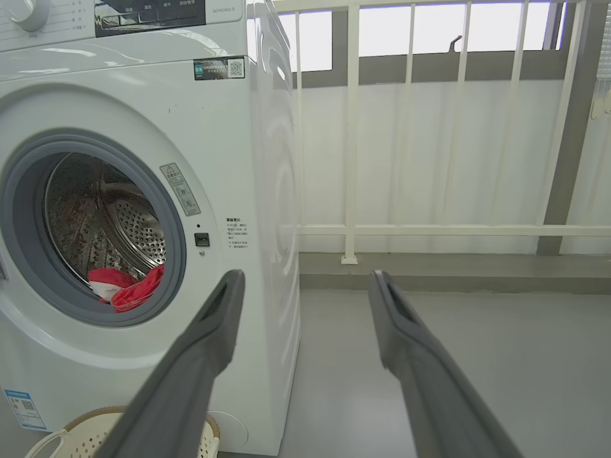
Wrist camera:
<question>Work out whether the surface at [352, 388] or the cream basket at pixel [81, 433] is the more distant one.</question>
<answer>The surface at [352, 388] is the more distant one.</answer>
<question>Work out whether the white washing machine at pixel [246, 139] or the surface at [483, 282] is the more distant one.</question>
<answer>The surface at [483, 282] is the more distant one.</answer>
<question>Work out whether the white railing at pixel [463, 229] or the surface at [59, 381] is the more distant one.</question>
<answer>The white railing at pixel [463, 229] is the more distant one.</answer>
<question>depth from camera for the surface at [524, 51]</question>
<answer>Estimated at 111.7 cm.</answer>
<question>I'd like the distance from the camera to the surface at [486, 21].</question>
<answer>The surface at [486, 21] sits about 111.6 cm away.</answer>
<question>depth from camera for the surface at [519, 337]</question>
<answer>It's about 93.6 cm away.</answer>
